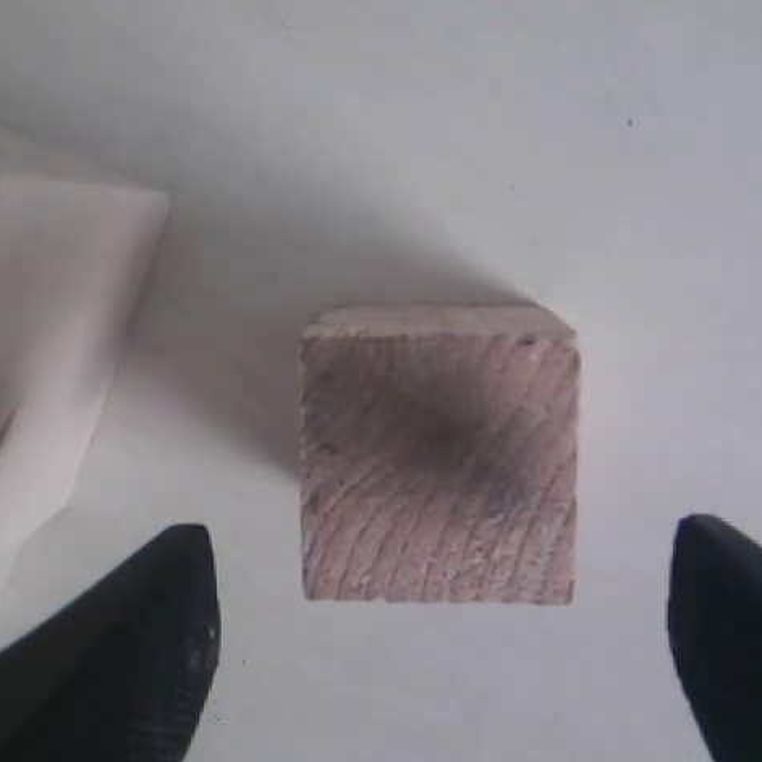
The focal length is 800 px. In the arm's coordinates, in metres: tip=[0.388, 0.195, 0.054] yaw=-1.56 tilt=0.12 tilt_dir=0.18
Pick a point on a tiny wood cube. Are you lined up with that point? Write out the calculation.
Tiny wood cube: at (439, 440)
Spot straight below the gripper: (443, 514)
Error right in the image ≈ -0.001 m
Error up in the image ≈ 0.014 m
Image right, in the arm's axes = (cos(yaw), sin(yaw)) = (cos(-1.56), sin(-1.56)) = (0.011, -1.000)
Image up, in the arm's axes = (-sin(yaw), cos(yaw)) = (1.000, 0.011)
Move = error right × image right + error up × image up = -0.001 × (0.011, -1.000) + 0.014 × (1.000, 0.011) = (0.014, 0.001) m
New position = tip + move = (0.388, 0.195) + (0.014, 0.001) = (0.402, 0.196) m
Distance to move = √(0.014² + 0.001²) = 0.014 m
Lined up (within 0.02 m)? 0.014 < 0.02, so yes
